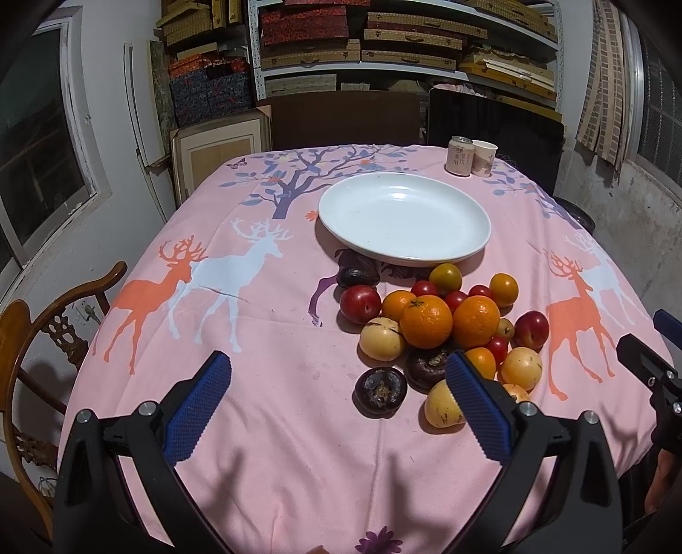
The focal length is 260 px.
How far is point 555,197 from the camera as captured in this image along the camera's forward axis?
1.204 meters

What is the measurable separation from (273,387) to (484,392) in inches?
7.04

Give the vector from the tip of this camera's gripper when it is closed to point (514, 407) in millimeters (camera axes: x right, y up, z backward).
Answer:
(57, -6, 68)

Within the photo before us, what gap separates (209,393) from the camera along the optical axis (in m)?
0.086

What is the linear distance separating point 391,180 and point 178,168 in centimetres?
143.7

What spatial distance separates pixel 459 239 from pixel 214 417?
0.369 metres

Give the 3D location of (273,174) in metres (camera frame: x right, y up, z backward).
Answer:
(-0.149, 0.248, -0.565)

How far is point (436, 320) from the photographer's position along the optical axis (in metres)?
0.195

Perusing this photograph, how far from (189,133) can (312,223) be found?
4.598 ft

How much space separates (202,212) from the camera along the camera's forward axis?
435mm

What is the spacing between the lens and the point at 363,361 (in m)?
0.230

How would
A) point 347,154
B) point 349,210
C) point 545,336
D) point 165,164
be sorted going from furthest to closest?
point 165,164, point 347,154, point 349,210, point 545,336

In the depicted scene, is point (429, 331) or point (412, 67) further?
point (412, 67)

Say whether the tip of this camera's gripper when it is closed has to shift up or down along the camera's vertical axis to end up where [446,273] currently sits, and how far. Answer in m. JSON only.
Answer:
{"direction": "up", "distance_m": 0.043}

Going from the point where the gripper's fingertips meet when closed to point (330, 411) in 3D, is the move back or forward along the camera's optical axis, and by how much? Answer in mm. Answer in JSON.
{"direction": "forward", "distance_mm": 63}

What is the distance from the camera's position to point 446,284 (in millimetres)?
264

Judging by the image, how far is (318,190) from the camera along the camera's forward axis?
481 millimetres

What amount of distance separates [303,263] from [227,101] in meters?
1.489

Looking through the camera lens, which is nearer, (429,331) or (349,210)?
(429,331)

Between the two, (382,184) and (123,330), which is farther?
(382,184)

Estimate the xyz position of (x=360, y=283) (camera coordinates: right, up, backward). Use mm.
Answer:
(24, -3, -266)

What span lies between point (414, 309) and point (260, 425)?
157 millimetres

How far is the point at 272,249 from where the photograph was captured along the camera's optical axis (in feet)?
1.162

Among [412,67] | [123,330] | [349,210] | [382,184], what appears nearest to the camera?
[123,330]

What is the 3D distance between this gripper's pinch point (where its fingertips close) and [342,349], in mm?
113

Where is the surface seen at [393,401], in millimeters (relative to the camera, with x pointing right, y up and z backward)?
(43, -92, -183)

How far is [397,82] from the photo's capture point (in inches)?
45.46
